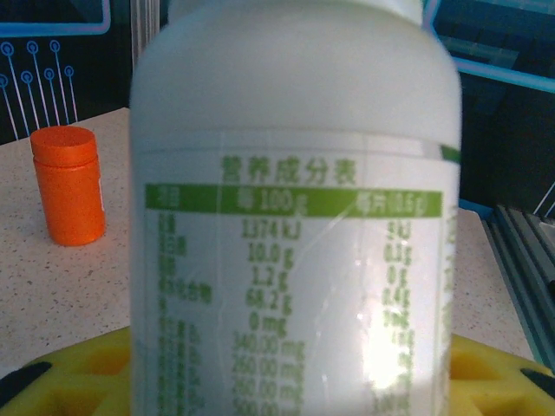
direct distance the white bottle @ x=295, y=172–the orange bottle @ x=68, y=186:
32 cm.
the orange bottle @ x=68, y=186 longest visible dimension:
12 cm.
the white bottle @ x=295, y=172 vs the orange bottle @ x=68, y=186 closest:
The white bottle.
